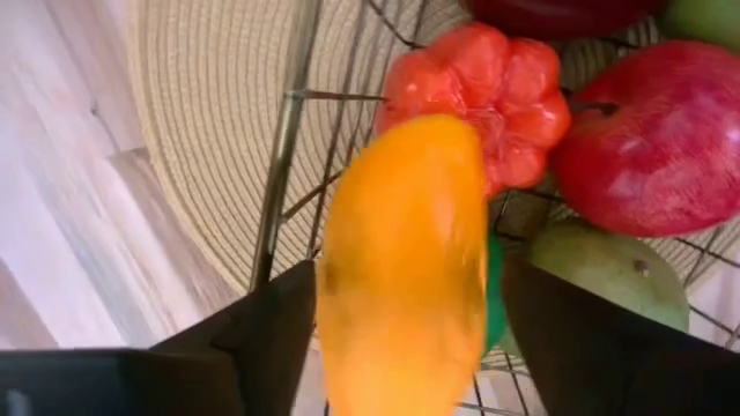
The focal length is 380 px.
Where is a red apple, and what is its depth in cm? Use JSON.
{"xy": [648, 139], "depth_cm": 14.1}
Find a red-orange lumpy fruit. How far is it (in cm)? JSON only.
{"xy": [486, 87], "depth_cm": 14.3}
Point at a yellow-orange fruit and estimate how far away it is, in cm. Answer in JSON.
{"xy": [398, 335], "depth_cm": 10.9}
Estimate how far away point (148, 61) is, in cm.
19.3
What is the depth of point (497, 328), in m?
0.177
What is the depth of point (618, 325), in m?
0.066
